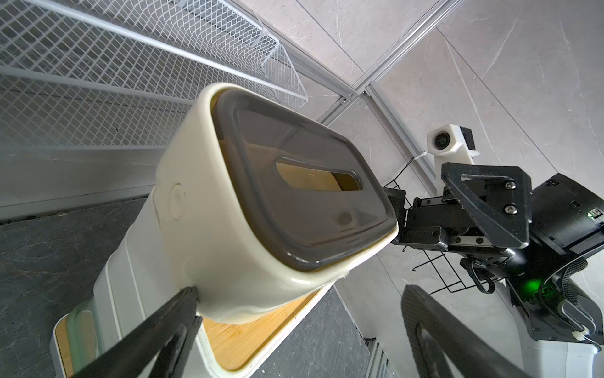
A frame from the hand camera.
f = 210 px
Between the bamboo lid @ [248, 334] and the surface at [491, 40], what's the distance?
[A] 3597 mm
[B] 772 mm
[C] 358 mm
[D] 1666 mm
[B] 772 mm
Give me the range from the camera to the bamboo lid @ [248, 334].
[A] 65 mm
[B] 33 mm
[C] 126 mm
[C] 126 mm
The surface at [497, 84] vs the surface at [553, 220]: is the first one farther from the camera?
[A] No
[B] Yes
[B] Yes
